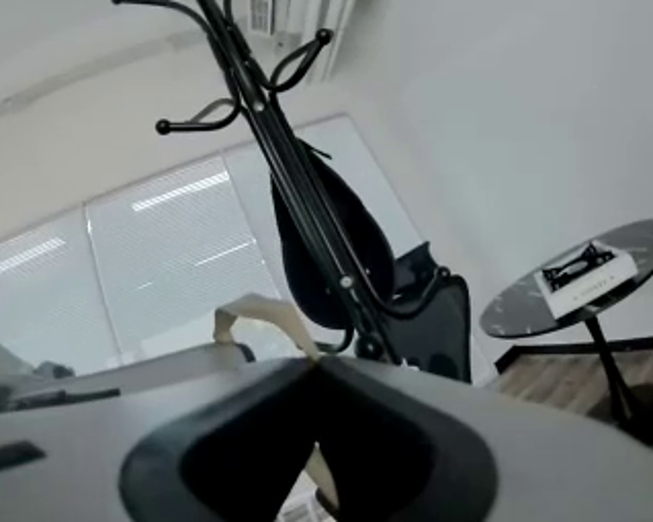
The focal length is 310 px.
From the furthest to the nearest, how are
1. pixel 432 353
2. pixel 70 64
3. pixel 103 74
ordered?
pixel 103 74, pixel 70 64, pixel 432 353

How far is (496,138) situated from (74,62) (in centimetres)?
311.7

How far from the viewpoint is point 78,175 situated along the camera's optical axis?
5.899 ft

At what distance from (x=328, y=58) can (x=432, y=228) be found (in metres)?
1.579

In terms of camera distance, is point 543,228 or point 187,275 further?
point 187,275

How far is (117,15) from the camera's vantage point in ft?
4.996

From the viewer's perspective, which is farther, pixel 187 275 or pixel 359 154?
pixel 359 154

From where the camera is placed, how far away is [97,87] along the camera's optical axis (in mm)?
1917

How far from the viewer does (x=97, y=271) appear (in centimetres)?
173.8

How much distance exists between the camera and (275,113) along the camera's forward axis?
0.370 meters

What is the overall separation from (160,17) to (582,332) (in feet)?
12.164

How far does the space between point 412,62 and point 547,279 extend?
1.705m

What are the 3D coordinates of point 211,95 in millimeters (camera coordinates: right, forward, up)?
(-914, 2114, 1291)

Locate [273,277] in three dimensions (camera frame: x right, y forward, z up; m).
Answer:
(-0.338, 1.973, -0.109)

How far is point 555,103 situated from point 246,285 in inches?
77.90

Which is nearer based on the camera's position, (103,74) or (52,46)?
(52,46)

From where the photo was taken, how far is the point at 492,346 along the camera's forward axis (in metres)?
2.219

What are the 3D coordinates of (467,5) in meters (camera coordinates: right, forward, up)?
(0.791, 1.233, 1.339)

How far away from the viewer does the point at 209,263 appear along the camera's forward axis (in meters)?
1.905

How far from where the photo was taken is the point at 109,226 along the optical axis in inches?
70.95

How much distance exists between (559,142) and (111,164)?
278.0cm

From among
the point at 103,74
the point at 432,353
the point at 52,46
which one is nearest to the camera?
the point at 432,353

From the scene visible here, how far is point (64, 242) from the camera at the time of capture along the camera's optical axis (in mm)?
1714
